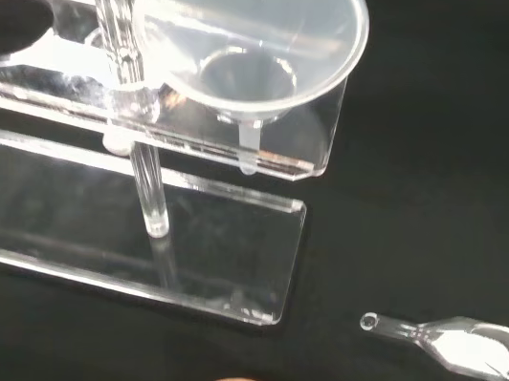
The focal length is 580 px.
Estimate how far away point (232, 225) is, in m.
0.421
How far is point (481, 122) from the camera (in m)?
0.487
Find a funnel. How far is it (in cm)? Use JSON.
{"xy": [251, 44], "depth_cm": 26.7}
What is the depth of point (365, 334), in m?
0.389
